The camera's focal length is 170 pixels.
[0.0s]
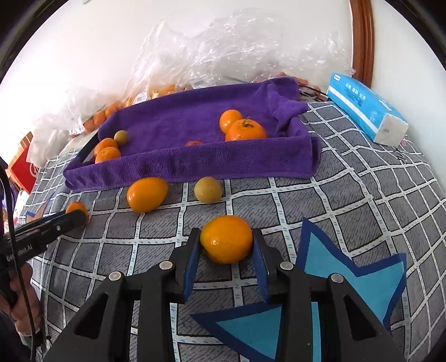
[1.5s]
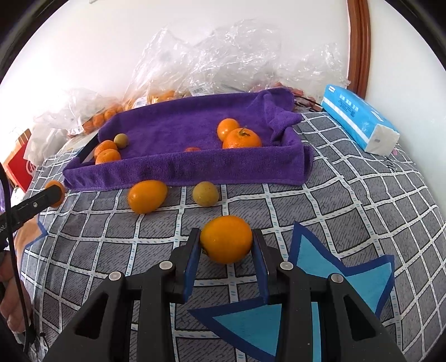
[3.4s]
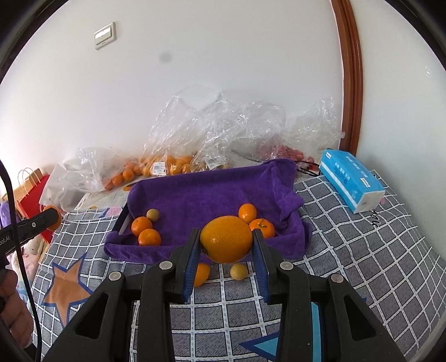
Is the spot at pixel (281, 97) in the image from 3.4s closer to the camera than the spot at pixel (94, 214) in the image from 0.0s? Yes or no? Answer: No
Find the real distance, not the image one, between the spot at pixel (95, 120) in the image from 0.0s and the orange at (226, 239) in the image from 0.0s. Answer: About 50.3 centimetres
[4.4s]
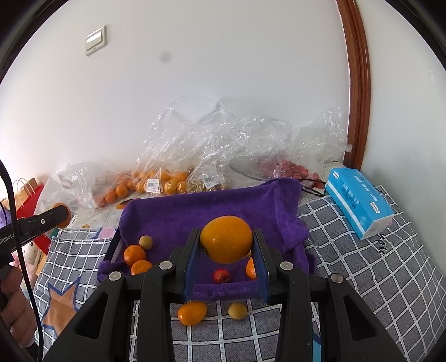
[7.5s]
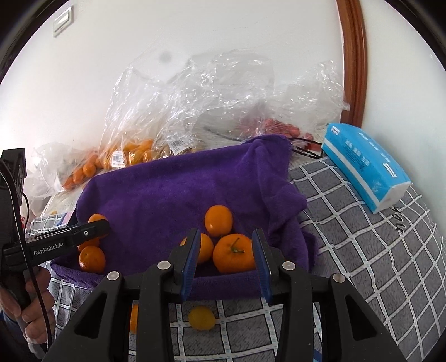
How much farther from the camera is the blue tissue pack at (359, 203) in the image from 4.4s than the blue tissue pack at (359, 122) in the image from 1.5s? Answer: 4.3 centimetres
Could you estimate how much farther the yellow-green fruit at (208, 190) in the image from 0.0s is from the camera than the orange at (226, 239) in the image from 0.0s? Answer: About 4.2 centimetres
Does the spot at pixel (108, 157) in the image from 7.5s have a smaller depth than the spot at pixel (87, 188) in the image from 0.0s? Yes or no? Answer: No
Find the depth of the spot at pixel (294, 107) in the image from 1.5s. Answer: About 30.2 centimetres
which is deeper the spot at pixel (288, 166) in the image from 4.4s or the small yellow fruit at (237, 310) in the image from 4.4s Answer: The spot at pixel (288, 166) in the image from 4.4s
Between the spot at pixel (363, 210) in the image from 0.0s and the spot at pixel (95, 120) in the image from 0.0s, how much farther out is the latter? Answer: About 24.0 centimetres
